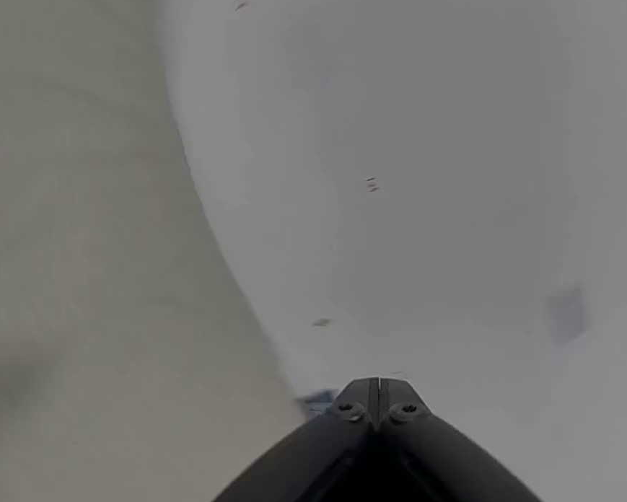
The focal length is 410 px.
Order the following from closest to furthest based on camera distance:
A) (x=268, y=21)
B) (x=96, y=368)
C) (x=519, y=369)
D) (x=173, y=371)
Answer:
(x=96, y=368) → (x=173, y=371) → (x=268, y=21) → (x=519, y=369)

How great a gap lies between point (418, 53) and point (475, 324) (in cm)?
88.7

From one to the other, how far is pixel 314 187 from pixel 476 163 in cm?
49.7

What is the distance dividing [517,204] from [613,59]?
669 millimetres

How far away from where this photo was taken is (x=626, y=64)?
1061 millimetres

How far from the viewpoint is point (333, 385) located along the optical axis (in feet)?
4.292

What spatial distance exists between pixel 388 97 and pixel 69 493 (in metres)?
1.137

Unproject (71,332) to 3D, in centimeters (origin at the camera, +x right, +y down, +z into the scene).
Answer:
(-27.0, 9.4, 40.6)

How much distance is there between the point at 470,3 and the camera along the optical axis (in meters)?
1.031

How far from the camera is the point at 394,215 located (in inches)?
46.68

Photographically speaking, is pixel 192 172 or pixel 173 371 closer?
pixel 173 371

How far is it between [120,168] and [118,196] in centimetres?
5.7

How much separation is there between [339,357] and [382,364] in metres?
0.143

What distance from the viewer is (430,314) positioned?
126.1 cm

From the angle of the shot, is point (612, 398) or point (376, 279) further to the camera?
point (612, 398)

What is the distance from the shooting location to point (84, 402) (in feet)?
1.258

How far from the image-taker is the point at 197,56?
1.066 meters

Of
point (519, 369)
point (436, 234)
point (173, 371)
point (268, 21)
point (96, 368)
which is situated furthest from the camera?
point (519, 369)

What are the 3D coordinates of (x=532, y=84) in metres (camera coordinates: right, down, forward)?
(0.687, -0.526, 1.091)

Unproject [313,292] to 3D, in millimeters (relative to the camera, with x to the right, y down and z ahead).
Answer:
(-1, 125, 1234)

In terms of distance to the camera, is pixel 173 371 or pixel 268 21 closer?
pixel 173 371

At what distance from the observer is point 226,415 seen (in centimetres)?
71.5

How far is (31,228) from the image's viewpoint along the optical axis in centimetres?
38.4
